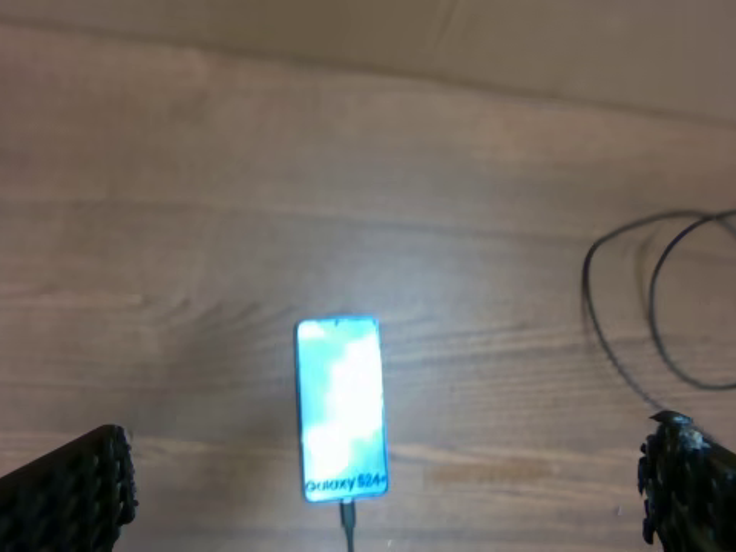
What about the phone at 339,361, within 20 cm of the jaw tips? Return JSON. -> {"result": false}
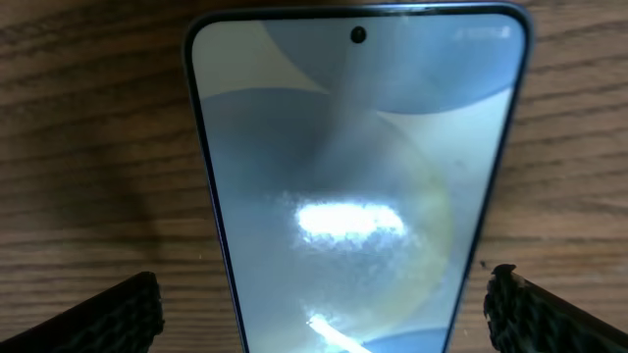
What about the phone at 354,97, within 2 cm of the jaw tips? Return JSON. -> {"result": false}
